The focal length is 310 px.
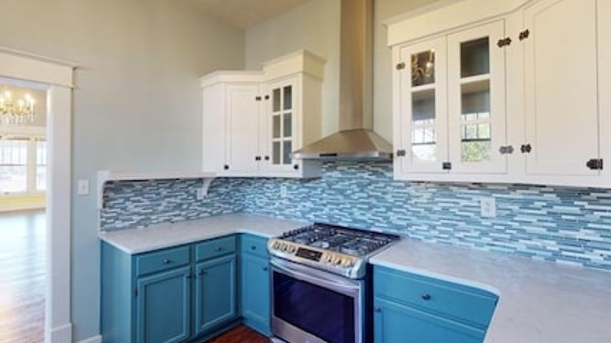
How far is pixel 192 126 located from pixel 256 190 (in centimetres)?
98

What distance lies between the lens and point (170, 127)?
2864 millimetres

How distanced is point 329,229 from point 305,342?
2.79 ft

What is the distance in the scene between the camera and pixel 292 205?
124 inches

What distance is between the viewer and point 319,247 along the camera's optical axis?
216cm

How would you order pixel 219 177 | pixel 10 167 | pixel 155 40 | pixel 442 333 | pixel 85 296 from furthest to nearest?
pixel 10 167
pixel 219 177
pixel 155 40
pixel 85 296
pixel 442 333

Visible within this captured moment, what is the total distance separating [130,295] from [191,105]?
1.81 meters

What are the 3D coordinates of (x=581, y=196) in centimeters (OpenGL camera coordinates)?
(146, -13, -190)

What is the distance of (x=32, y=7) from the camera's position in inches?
76.9

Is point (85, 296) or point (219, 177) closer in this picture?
point (85, 296)

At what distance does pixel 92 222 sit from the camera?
2.31 metres

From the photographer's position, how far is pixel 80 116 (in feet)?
7.28

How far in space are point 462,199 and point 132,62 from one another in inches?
110

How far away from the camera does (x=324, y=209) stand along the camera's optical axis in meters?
2.91

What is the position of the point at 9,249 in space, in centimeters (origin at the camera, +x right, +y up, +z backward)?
(-489, -128, -462)

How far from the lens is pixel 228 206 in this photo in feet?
11.3

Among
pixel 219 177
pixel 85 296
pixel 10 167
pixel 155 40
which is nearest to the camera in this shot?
pixel 85 296

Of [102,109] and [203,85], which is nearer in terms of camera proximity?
[102,109]

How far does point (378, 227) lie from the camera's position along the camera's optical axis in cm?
261

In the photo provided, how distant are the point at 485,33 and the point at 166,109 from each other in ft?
8.25

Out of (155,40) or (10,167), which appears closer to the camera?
(155,40)

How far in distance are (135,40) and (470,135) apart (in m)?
2.68

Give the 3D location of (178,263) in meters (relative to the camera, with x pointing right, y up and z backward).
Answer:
(-0.99, -0.70, -2.30)
